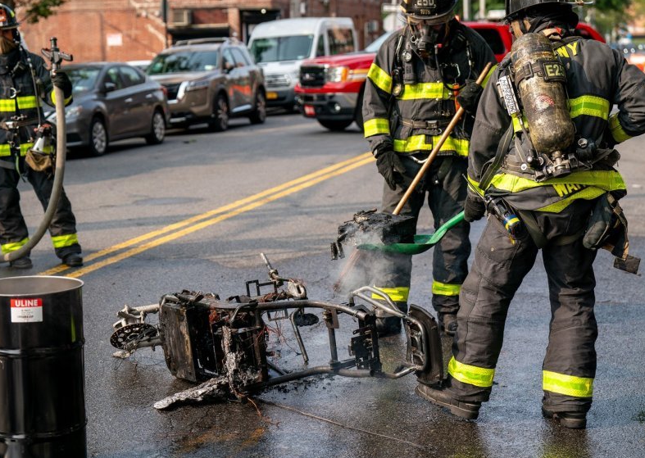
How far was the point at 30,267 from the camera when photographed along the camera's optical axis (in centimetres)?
828

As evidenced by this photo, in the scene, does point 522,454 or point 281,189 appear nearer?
point 522,454

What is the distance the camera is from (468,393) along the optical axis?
4544 millimetres

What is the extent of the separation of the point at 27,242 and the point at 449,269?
11.7 feet

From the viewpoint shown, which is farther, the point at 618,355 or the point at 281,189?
the point at 281,189

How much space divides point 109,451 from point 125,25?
132 feet

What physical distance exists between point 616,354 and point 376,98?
204 centimetres

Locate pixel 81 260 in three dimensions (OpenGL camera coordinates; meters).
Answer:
(-2.00, -0.27, -8.18)

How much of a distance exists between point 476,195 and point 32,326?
216 centimetres

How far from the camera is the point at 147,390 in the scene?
5.11 metres

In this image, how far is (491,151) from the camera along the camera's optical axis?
4.57 metres

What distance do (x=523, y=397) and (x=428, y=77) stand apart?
80.5 inches

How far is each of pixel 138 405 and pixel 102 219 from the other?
5.76 meters

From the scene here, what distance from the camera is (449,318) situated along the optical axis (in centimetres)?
605

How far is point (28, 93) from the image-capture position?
8.18m

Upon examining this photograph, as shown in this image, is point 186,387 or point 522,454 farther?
point 186,387

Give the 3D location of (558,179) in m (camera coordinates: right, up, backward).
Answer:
(1.04, 0.22, -4.32)

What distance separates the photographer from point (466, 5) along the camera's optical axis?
130ft

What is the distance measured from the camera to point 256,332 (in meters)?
4.68

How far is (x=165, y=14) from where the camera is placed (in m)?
28.9

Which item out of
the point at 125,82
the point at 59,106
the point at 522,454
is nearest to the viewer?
the point at 522,454

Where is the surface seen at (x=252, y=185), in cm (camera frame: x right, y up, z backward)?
(-89, 55, -1242)

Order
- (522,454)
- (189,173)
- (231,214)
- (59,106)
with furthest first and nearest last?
1. (189,173)
2. (231,214)
3. (59,106)
4. (522,454)
